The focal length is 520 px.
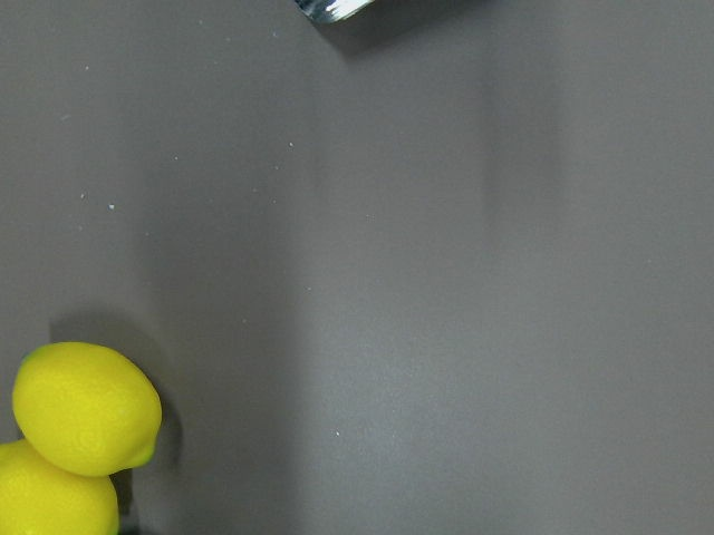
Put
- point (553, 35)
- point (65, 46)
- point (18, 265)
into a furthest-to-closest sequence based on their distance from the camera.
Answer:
point (18, 265) > point (65, 46) > point (553, 35)

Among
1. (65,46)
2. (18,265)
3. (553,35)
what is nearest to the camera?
(553,35)

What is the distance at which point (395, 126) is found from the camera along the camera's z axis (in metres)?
0.299

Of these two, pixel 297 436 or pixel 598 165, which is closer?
pixel 598 165

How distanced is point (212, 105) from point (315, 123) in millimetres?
62

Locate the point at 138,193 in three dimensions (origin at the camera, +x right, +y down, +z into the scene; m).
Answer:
(-0.135, -0.045, 0.317)

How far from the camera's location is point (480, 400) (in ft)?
1.034

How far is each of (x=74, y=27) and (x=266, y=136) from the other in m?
0.133

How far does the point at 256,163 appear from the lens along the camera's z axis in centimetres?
30.8

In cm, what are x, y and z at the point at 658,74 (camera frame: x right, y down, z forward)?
(16.5, -10.6, 28.3)

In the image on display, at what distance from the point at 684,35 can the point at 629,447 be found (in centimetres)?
23.8

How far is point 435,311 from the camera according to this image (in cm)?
31.0

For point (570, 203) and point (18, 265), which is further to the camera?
point (18, 265)

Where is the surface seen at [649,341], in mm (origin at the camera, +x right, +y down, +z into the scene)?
(171, 44, 302)

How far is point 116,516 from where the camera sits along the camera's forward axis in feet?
1.035

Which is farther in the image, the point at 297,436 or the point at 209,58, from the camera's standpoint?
the point at 297,436

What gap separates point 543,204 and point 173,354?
0.245m

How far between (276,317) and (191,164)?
10.6 centimetres

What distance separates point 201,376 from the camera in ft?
1.078

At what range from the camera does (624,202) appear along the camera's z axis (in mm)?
293

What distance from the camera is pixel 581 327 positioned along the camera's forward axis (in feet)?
0.998

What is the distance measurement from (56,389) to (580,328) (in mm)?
296

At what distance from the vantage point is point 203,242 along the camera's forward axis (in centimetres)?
31.7
